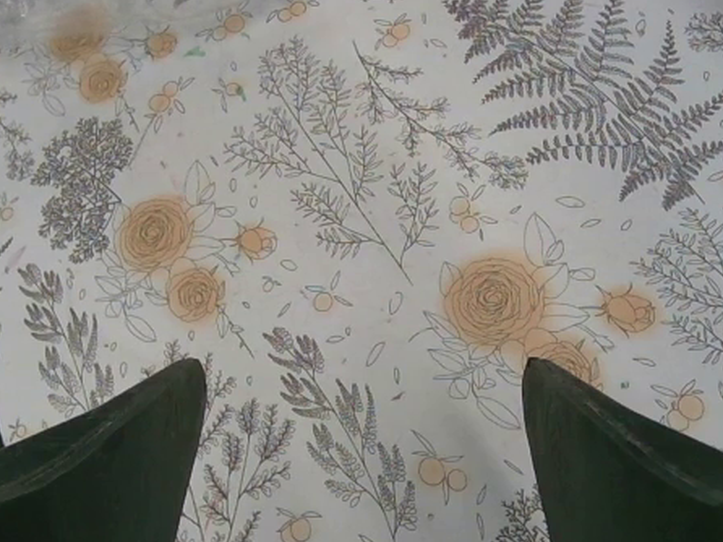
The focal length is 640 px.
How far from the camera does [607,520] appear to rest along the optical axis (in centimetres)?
9.6

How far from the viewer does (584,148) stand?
0.294 meters

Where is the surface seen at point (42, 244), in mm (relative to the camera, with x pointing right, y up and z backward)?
(-167, 14, -334)

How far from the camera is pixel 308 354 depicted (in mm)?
287

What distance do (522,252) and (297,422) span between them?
12.5 centimetres

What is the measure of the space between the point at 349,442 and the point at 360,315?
0.056m

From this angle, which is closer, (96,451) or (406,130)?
(96,451)

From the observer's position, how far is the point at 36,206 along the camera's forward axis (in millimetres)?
343

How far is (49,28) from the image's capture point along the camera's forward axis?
38.4 cm

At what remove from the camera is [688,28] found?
0.304m

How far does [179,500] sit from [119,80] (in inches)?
11.56

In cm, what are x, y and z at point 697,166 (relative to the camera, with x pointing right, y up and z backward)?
(14.9, 4.6, -28.1)

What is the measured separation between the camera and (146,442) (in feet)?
0.364

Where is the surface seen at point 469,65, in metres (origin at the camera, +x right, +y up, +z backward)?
(0.054, 0.102, -0.320)

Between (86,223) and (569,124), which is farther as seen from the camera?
(86,223)

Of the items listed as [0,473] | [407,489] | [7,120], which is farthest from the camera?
[7,120]

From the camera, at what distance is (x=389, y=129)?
31.7cm

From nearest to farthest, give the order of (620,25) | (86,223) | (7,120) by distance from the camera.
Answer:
(620,25), (86,223), (7,120)

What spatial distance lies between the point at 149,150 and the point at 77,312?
93 millimetres

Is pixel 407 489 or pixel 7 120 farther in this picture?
pixel 7 120

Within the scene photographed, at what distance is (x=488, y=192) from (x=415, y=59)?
84 millimetres

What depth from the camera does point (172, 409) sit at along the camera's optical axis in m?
0.126

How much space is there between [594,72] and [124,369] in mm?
265
